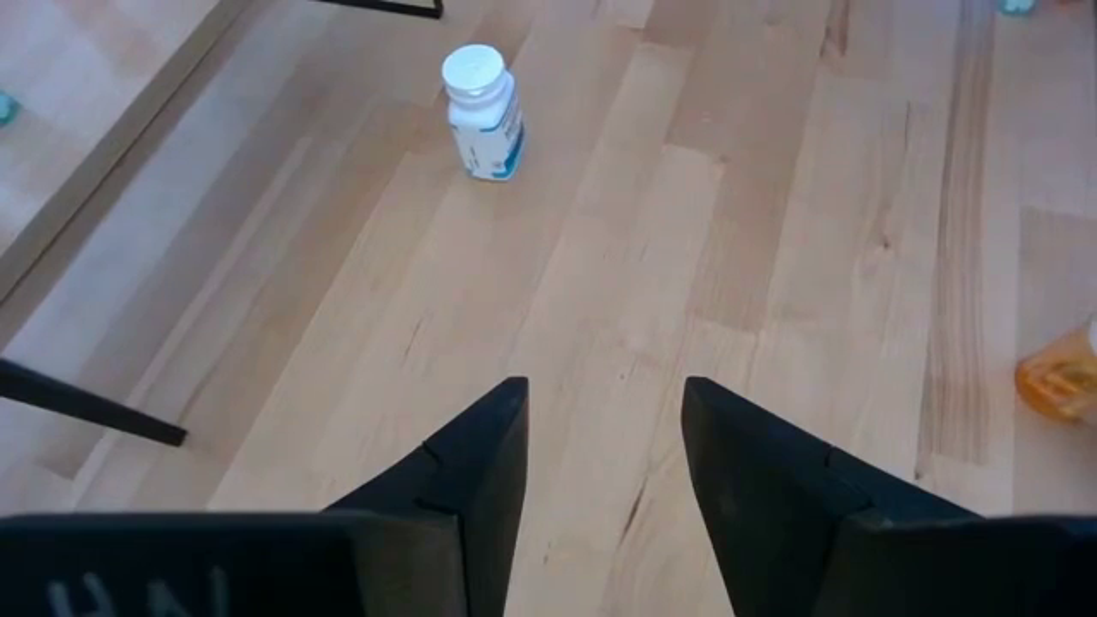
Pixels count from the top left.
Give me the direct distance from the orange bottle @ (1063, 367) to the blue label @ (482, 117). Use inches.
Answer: roughly 13.8 in
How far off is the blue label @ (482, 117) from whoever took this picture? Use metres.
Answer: About 0.354 m from the camera.
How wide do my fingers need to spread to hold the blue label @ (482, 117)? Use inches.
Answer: Close to 2.0 in.
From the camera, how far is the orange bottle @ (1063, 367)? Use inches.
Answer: Approximately 11.1 in.
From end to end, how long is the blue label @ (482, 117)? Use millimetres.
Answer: Around 90 mm, longest side.
